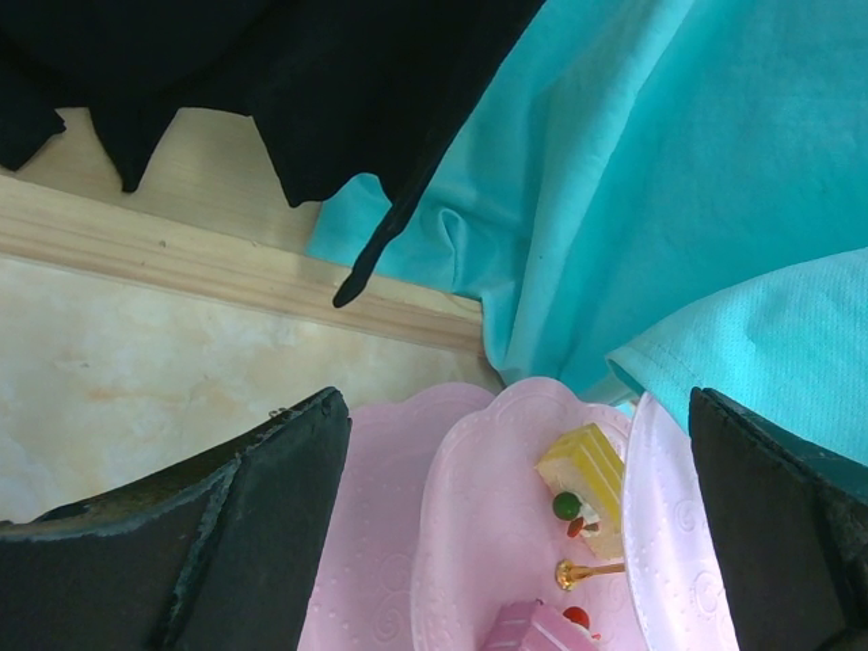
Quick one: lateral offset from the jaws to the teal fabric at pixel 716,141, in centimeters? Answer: Centering the tool tip on the teal fabric at pixel 716,141 calls for a sideways translation of 9.9 centimeters right.
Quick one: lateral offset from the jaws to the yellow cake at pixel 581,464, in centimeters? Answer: Centering the tool tip on the yellow cake at pixel 581,464 calls for a sideways translation of 3.3 centimeters right.
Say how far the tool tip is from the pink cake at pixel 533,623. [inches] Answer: The gap between the jaw tips and the pink cake at pixel 533,623 is about 5.6 inches.
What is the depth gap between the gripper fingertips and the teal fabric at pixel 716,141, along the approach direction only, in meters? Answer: Measured along the approach axis, the fingertips are short of the teal fabric at pixel 716,141 by 0.176 meters.
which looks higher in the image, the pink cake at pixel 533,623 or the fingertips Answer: In the image, the fingertips appear higher than the pink cake at pixel 533,623.
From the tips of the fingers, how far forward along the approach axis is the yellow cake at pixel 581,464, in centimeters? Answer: Counting only the direction the gripper points, the yellow cake at pixel 581,464 is ahead of the jaw tips by 5.7 centimeters.
